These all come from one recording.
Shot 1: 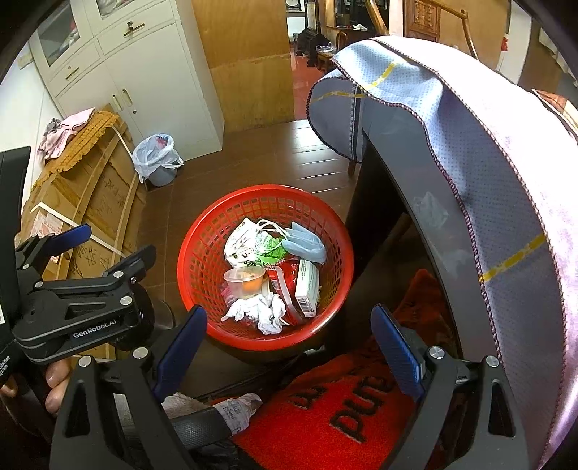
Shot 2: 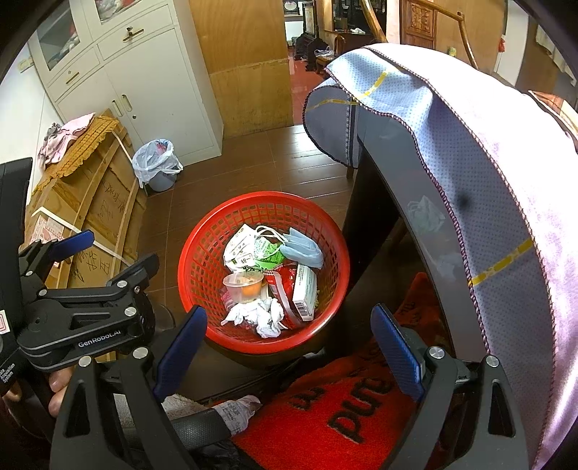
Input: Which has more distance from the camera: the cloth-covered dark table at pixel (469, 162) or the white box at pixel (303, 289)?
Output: Measured from the camera, the farther of the white box at pixel (303, 289) and the cloth-covered dark table at pixel (469, 162) is the white box.
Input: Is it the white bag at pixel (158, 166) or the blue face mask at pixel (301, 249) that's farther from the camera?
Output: In terms of distance to the camera, between the white bag at pixel (158, 166) and the blue face mask at pixel (301, 249) the larger belongs to the white bag.
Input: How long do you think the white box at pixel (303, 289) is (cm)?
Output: In the real world, the longest dimension of the white box at pixel (303, 289) is about 7.2cm.
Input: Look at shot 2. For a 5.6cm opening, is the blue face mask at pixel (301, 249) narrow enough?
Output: Yes
